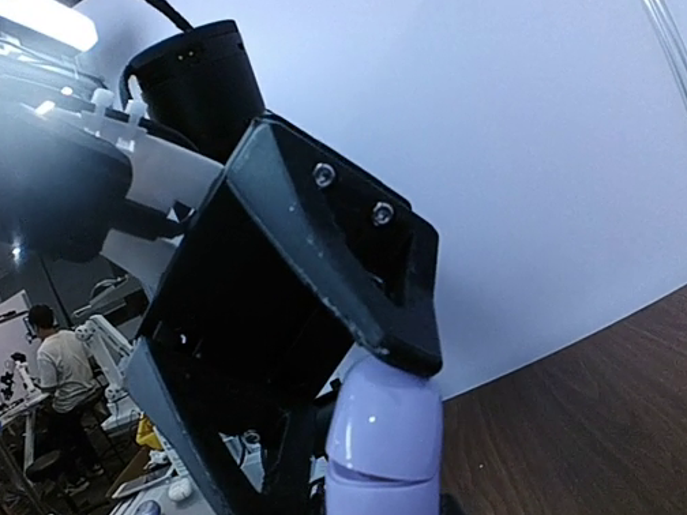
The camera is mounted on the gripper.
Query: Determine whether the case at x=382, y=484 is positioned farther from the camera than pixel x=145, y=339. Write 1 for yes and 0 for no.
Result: 0
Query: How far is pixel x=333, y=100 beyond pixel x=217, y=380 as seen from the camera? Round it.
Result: 56 centimeters
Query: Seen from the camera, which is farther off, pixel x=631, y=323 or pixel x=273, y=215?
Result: pixel x=631, y=323
